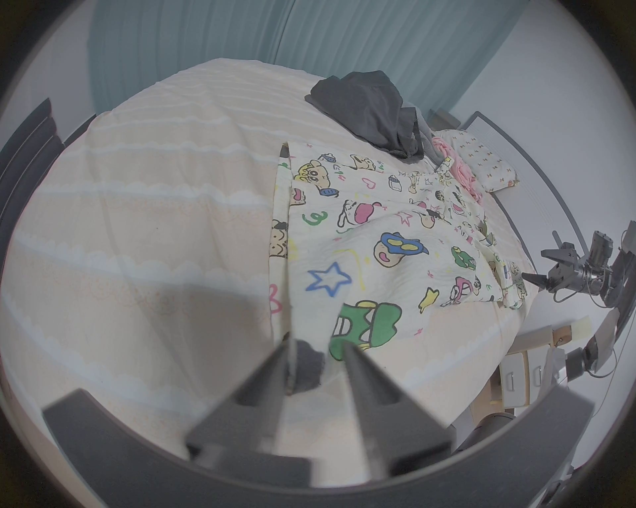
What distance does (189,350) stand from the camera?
78 millimetres

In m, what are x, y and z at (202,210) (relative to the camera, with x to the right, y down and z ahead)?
(-0.095, -0.036, 0.125)

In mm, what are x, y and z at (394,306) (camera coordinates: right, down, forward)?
(47, 32, 98)

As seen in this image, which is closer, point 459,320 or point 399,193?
point 459,320

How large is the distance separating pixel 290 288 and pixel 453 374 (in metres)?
0.19

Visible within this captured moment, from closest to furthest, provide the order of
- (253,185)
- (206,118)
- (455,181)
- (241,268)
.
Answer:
1. (241,268)
2. (253,185)
3. (206,118)
4. (455,181)

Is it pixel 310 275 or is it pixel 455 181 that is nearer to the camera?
pixel 310 275

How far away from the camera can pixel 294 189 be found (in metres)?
0.16

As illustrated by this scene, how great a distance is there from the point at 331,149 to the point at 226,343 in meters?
0.25

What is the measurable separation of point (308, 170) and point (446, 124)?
1923 millimetres

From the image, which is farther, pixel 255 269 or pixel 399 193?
pixel 399 193

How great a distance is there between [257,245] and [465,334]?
0.25 meters

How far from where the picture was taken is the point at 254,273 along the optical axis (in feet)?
0.38

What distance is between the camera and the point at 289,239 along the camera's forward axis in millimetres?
131

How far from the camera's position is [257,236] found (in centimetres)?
13.1

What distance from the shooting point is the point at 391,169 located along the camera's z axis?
0.831ft

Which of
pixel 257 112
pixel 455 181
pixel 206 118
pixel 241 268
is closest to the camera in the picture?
pixel 241 268

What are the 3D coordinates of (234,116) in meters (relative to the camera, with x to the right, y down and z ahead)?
(-0.133, -0.222, 0.214)

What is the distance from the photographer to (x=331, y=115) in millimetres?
322

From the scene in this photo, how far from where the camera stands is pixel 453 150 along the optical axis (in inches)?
19.95

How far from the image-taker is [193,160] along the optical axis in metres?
0.15

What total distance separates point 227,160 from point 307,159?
0.308ft

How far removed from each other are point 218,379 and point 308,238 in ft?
0.37
